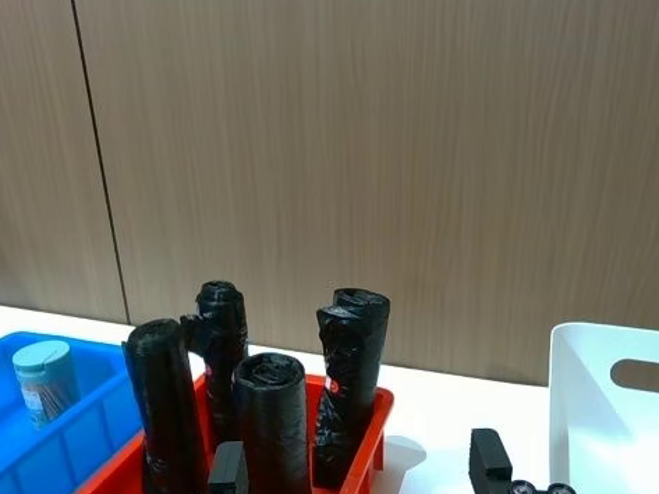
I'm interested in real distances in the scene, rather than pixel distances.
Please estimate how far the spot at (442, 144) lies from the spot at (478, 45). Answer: 9.7 cm or so.
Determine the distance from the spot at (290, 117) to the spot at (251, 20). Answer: It comes to 10.6 cm.
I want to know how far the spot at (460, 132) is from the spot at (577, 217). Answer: approx 14.2 cm
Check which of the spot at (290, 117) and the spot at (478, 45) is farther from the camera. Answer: the spot at (290, 117)
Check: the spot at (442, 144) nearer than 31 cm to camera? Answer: Nope
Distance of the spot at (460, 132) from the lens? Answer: It's 54.9 cm away.
